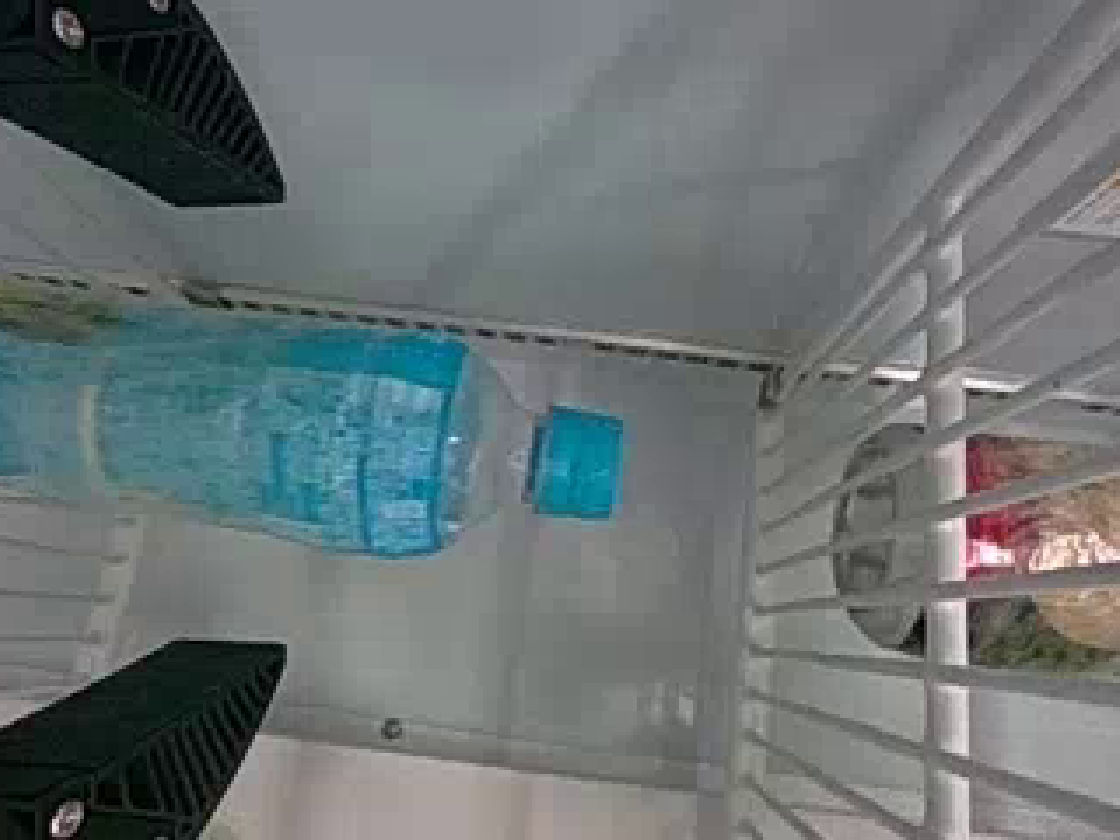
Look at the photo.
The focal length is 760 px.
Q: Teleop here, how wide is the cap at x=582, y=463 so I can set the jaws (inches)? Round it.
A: 1 in
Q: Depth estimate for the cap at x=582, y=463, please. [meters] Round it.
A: 0.20 m
